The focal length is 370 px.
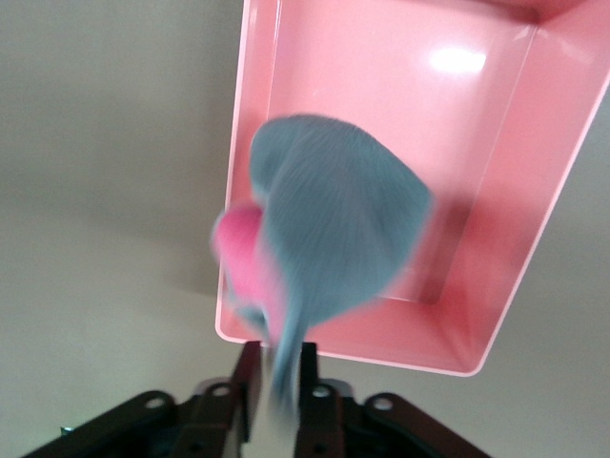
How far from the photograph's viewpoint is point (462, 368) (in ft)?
1.113

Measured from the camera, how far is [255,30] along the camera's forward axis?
0.264 m

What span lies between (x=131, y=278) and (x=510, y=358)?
0.461 meters

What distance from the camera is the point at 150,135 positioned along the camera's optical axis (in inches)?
14.15

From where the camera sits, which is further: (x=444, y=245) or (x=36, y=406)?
(x=36, y=406)

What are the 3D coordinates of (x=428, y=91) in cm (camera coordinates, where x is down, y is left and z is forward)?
(-12.8, -11.2, 33.9)

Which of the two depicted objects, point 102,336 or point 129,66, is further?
point 102,336

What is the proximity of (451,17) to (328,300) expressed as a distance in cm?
29.5

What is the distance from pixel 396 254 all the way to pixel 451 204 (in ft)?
0.826

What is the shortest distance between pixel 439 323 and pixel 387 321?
0.197ft

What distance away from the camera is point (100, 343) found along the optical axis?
454 millimetres

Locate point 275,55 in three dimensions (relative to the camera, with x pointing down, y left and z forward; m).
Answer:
(-0.157, 0.028, 0.331)

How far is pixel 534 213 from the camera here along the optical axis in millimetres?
289

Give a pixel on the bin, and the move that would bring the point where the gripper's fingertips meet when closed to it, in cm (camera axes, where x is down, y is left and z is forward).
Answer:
(535, 192), offset (-9.0, -19.2, 12.7)

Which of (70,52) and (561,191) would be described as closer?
(70,52)

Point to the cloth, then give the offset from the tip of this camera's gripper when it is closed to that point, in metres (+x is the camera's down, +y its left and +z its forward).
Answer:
(334, 229), offset (-0.060, -0.022, -0.012)

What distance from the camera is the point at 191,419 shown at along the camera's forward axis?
105 millimetres

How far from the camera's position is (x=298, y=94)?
343 mm

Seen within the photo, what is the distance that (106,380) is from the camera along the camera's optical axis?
47.5cm
